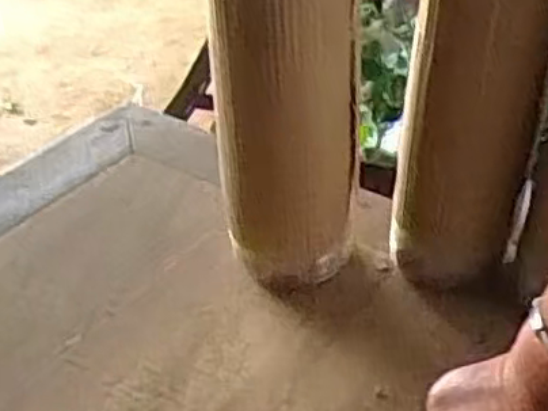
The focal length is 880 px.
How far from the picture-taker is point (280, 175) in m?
0.74

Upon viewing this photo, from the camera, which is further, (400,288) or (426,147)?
(400,288)

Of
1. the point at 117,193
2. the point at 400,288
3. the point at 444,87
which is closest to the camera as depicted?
the point at 444,87

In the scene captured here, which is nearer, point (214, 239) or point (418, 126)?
point (418, 126)

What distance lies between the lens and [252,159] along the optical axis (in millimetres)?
730

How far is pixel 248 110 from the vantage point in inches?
27.52

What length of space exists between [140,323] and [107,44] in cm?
167.4

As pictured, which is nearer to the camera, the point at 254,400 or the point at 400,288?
the point at 254,400

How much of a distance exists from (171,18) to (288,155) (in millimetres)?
1882

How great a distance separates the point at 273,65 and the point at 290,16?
0.05 metres

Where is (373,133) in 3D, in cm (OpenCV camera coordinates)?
(13.2, -9.5, 115.3)

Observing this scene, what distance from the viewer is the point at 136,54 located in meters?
2.28

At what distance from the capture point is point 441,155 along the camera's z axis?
0.73m

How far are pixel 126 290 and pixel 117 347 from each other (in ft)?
0.23

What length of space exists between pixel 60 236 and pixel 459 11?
0.43 meters

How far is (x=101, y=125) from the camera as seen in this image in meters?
1.00

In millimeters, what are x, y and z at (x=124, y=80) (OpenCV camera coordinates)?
(-373, -312, 2219)

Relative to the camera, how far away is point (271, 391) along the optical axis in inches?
27.91

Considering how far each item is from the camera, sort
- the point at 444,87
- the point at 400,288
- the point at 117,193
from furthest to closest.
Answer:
the point at 117,193 > the point at 400,288 > the point at 444,87

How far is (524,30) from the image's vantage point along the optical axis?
0.64 metres

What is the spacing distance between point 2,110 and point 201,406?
4.877 ft

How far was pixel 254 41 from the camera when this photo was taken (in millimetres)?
650

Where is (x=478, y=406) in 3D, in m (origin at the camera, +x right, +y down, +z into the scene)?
(0.111, 0.109, 0.473)
